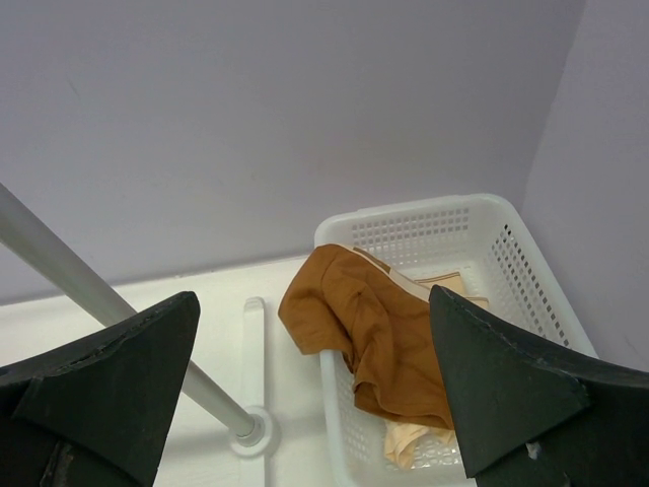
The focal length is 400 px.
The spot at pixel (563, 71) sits 17.7in from the camera.
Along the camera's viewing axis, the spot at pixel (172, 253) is 24.6in out.
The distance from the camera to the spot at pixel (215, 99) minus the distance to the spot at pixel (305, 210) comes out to -5.6in.
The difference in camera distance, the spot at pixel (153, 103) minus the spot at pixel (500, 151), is -3.8in.
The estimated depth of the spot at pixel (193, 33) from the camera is 15.2in.
